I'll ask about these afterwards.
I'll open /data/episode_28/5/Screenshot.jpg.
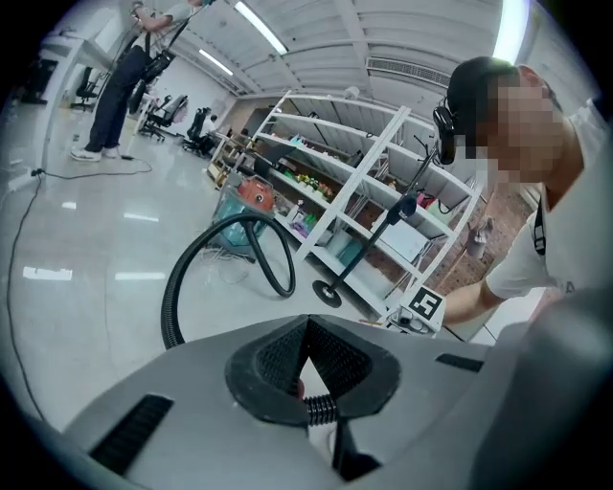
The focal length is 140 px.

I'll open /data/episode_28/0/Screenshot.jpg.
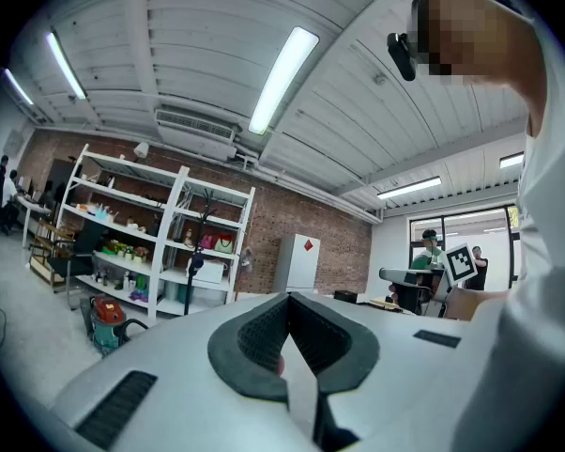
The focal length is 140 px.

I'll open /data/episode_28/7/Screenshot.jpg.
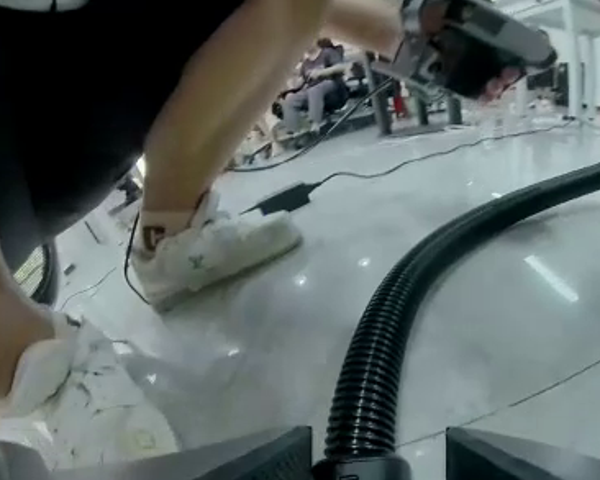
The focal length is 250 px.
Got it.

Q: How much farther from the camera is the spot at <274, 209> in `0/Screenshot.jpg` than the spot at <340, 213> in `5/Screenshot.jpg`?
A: 152.8 centimeters.
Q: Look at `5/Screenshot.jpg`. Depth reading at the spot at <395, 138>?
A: About 147.4 centimeters.
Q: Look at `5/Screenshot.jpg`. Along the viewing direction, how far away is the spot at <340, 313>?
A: About 103.3 centimeters.
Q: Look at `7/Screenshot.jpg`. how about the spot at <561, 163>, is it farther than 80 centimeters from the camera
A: No.
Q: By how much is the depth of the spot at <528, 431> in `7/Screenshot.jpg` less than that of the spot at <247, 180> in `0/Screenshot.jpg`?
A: 262.1 centimeters.
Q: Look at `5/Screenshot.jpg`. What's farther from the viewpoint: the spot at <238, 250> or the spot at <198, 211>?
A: The spot at <198, 211>.
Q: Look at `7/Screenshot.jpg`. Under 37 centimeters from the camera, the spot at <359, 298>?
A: Yes.
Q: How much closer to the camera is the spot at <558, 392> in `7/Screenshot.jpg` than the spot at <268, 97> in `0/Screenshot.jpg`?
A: 98.4 centimeters.
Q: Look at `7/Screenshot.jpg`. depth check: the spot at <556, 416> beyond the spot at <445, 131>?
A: No.
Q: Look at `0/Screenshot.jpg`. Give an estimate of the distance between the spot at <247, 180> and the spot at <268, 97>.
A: About 175.7 centimeters.
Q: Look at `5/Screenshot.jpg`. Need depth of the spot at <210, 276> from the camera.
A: About 59.4 centimeters.
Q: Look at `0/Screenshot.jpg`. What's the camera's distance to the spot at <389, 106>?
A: About 107.2 centimeters.
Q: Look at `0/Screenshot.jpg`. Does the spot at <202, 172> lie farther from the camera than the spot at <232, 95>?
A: Yes.
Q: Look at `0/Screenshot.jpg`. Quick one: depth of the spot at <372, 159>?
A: About 202.4 centimeters.
